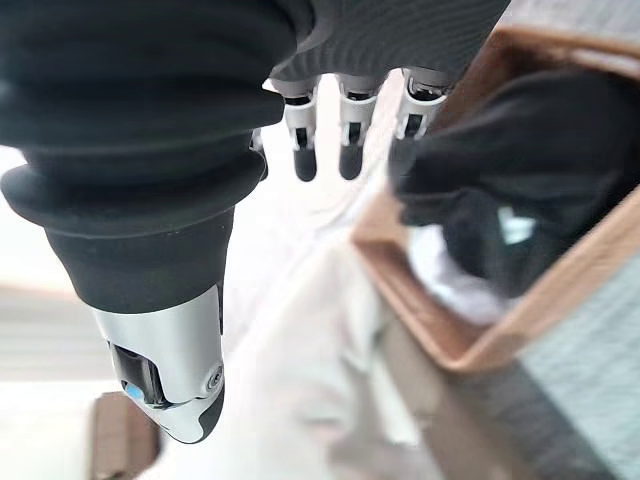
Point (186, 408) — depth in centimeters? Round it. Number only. 9
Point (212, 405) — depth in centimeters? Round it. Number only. 10
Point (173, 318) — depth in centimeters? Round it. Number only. 8
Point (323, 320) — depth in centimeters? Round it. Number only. 47
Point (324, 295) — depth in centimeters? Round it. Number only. 49
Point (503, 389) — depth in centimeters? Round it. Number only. 48
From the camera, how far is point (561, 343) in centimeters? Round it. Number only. 43
